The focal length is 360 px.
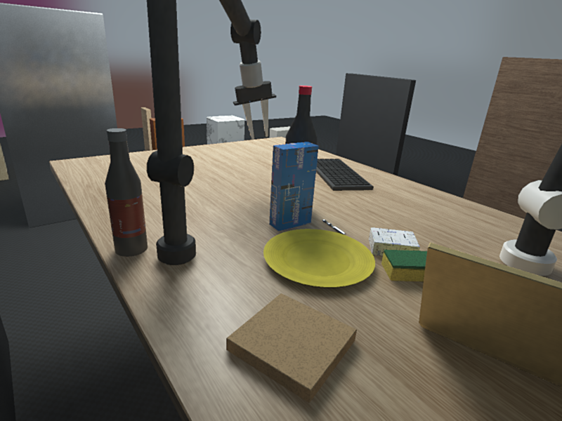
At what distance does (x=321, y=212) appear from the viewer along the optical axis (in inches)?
35.84

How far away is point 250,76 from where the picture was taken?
0.90 meters

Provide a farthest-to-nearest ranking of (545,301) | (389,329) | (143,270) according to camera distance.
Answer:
(143,270), (389,329), (545,301)

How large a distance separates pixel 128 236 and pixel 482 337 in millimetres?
588

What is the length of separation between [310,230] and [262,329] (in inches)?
13.18

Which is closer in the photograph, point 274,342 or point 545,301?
point 545,301

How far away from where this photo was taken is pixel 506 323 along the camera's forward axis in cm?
41.8

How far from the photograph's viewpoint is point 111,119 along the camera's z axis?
2151 millimetres

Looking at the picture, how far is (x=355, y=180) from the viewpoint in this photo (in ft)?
3.65

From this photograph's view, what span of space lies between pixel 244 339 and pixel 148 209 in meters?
0.52

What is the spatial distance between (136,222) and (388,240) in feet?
1.60

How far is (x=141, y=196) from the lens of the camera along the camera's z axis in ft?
2.15

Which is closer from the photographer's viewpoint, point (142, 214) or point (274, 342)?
point (274, 342)

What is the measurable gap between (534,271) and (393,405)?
1.503ft

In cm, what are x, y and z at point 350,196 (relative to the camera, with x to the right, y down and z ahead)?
(19.9, -3.9, 102.8)

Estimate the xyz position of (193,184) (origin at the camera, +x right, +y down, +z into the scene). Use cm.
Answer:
(-25.5, -7.5, 104.4)

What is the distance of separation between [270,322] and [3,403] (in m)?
0.88

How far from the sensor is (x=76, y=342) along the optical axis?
4.335 feet

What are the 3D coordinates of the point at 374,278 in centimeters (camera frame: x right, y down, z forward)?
(16.9, 12.5, 65.0)

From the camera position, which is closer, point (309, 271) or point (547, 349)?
point (547, 349)

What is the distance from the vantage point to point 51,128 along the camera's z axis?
1984 millimetres

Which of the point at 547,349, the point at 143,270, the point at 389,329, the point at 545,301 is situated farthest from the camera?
the point at 143,270

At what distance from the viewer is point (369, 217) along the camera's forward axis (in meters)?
0.90
